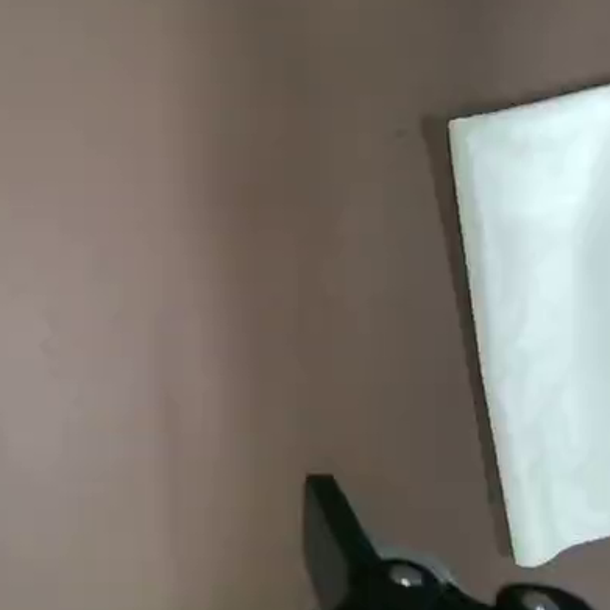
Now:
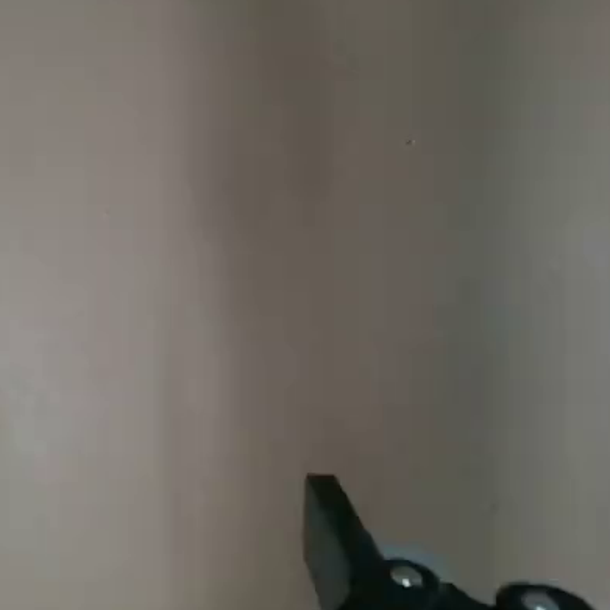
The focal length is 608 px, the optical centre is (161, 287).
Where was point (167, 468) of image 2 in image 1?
[163, 463]
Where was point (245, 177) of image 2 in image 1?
[237, 170]
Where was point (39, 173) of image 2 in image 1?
[31, 169]
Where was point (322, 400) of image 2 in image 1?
[317, 393]
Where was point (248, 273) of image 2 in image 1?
[241, 267]
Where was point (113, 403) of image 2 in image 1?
[107, 398]
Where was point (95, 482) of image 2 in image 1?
[91, 478]
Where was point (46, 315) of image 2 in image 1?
[39, 311]
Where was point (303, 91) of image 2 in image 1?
[294, 83]
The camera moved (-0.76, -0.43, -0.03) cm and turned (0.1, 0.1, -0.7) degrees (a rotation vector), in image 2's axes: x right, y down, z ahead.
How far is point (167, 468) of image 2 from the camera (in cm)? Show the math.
Same point in image 1: (163, 463)
Lens distortion: small
With the camera's turn undone = (163, 463) rotated by (-0.1, -0.1, 0.7) degrees = (160, 464)
Parallax in x = 160 - 167 = -7 px, too small to triangulate
Depth ≈ 62.3 cm
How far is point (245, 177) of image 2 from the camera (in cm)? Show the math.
Same point in image 1: (237, 170)
Lens distortion: small
With the camera's turn undone = (237, 170) rotated by (-0.1, -0.1, 0.7) degrees = (237, 172)
Parallax in x = 237 - 245 = -8 px, too small to triangulate
Depth ≈ 58.4 cm
